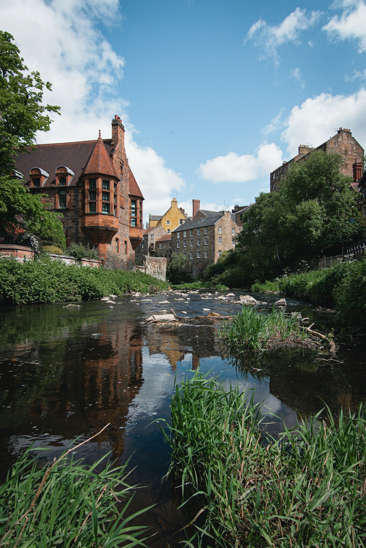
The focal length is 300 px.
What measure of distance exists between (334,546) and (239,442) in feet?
2.93

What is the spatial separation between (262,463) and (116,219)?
26.9 m

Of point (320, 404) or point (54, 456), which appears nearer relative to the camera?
point (54, 456)

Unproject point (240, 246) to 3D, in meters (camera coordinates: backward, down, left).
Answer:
(-46.09, -4.23, -8.82)

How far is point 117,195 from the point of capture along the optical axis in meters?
28.3

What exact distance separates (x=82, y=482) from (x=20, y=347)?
217 inches

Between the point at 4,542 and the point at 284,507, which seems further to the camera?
the point at 284,507

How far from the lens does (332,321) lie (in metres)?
9.29

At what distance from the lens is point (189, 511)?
2.07 metres

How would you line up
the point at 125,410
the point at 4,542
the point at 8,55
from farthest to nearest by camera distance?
the point at 8,55, the point at 125,410, the point at 4,542

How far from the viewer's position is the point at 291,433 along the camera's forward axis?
2.96 metres

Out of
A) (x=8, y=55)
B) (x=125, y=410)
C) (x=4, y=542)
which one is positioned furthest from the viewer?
(x=8, y=55)

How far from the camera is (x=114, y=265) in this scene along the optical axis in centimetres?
2833

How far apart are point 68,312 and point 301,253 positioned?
27.1 metres

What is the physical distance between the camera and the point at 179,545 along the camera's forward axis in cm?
180

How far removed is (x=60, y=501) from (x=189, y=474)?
1085mm

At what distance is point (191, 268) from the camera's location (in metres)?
60.2

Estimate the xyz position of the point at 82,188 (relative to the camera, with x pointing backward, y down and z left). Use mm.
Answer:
(-26641, -7560, 8856)

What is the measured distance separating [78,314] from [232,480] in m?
10.9

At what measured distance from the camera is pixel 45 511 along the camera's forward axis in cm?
150

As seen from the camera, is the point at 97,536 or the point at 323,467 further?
the point at 323,467

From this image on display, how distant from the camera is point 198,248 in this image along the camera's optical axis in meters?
59.4

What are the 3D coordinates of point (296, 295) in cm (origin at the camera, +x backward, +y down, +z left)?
(-1972, 143, -744)
